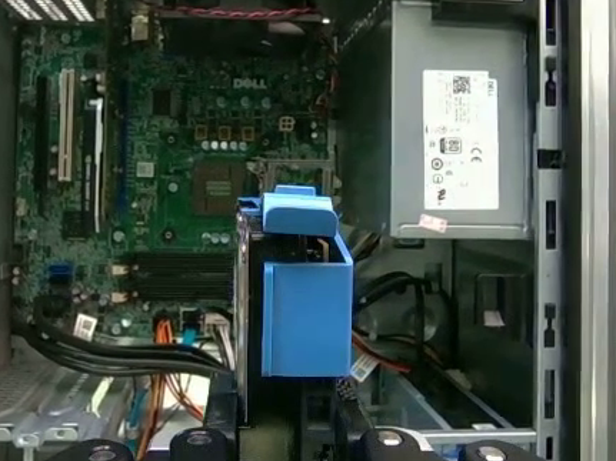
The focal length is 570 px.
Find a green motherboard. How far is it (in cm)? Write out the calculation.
Location: (142, 136)
Edges: (18, 173), (334, 185)
Size in the image = sqrt((334 - 18)^2 + (185 - 173)^2) = 316 px
Actual size: about 24.5 cm
Depth = focal length * actual size / size in the image = 570 * 24.5 / 316 = 44.2 cm
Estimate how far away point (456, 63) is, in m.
0.32
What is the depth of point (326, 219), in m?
0.12
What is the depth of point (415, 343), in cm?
44.7
